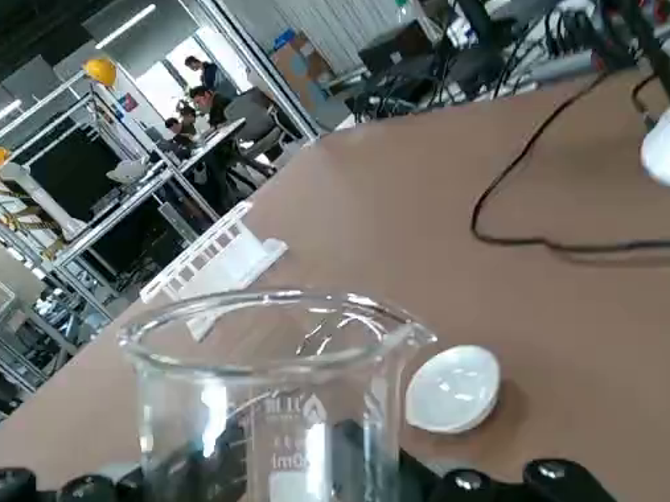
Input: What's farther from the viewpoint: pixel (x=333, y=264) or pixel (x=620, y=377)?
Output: pixel (x=333, y=264)
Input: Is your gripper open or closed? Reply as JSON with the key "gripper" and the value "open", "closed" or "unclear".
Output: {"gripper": "unclear"}
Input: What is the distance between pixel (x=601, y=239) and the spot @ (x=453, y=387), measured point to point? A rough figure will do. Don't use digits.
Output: seventeen centimetres
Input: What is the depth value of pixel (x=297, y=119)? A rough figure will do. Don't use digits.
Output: one hundred thirty-five centimetres
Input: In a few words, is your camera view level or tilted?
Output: Tilted to one side
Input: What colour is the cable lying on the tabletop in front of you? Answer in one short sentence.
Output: The cable is black.
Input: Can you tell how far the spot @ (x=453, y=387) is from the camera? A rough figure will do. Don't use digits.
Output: thirty-five centimetres
